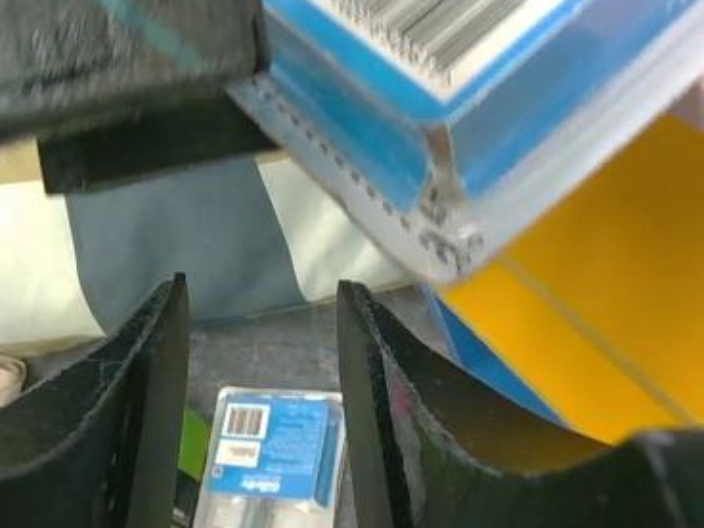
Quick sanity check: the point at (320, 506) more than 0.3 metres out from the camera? Yes.
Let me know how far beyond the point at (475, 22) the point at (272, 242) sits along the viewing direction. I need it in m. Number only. 0.419
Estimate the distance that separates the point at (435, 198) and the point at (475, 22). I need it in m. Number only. 0.025
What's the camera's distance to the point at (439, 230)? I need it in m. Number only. 0.108
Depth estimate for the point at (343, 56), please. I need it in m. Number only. 0.104
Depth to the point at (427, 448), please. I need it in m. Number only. 0.073
